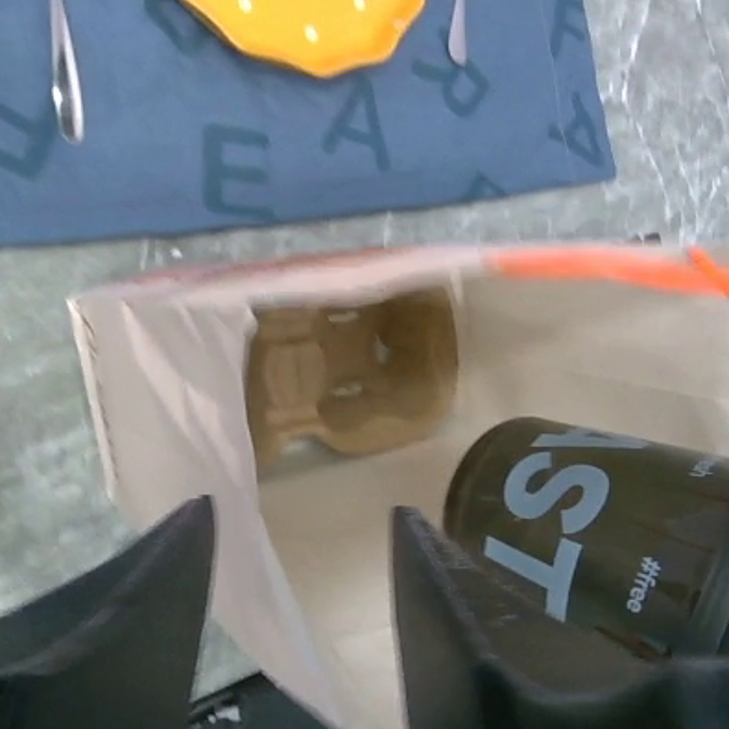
Does the spoon at 67,91 appear on the right-hand side relative to the gripper?
[A] No [B] Yes
Answer:
A
How close are the fingertips to the orange plate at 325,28, distance-wise?
[A] 20.4cm [B] 40.8cm
Answer:
B
Would the gripper still be short of the spoon at 67,91 after advancing 60cm in the direction it points?
[A] No [B] Yes
Answer:
A
